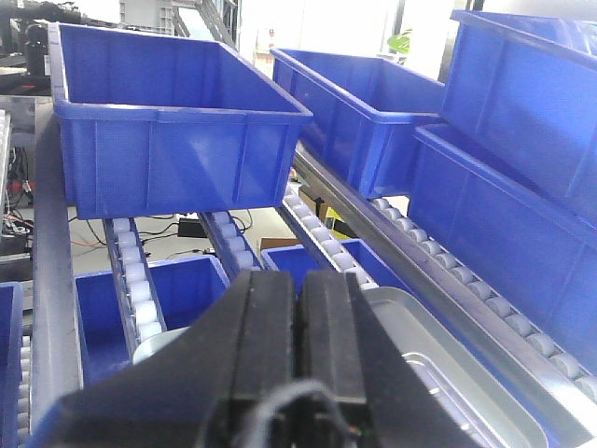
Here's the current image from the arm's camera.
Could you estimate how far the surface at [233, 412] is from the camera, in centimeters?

Depth: 6.9 cm.

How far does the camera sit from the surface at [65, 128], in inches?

About 22.3 in.

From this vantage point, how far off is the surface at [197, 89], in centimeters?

Maybe 103.2 cm.

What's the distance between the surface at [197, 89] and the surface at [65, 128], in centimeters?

Looks like 49.9 cm.

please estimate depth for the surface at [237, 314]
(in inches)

3.7 in.

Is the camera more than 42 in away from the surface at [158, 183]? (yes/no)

No.

